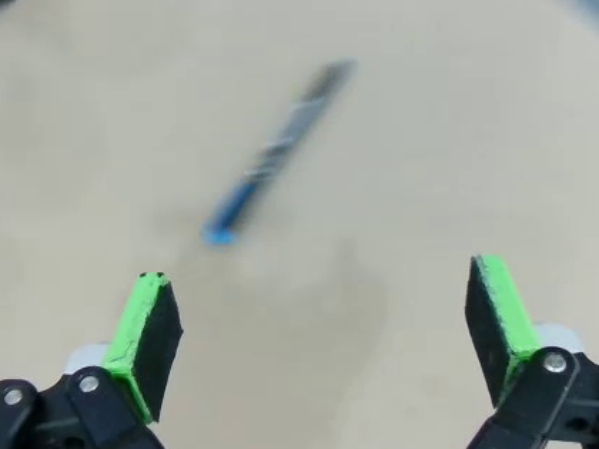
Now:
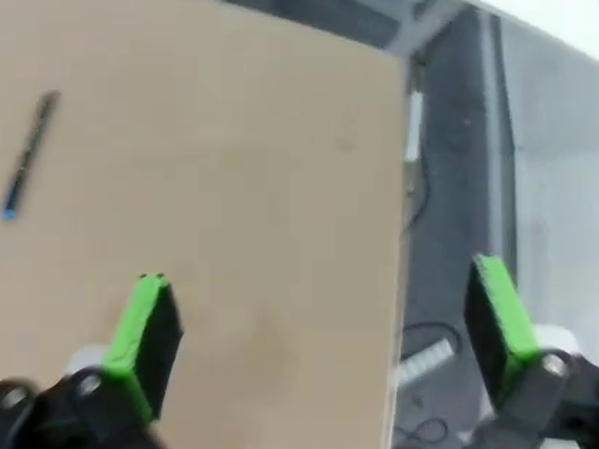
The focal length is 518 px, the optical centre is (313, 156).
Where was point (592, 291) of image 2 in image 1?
out of view
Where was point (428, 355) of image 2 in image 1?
hidden
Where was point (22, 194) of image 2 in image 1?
[251, 210]
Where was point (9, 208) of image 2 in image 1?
[226, 228]
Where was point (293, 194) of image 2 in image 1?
[591, 297]
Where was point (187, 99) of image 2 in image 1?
[508, 133]
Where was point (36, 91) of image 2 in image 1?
[306, 56]
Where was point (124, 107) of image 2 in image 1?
[428, 120]
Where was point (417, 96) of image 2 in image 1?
out of view
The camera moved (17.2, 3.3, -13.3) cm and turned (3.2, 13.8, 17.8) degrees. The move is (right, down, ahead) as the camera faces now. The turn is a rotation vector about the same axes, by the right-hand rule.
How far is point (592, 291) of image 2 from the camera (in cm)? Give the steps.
Same point in image 1: out of view, so can't triangulate
Depth ≈ 130.6 cm
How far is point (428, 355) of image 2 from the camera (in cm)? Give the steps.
Same point in image 1: hidden, so can't triangulate
Depth ≈ 150.7 cm
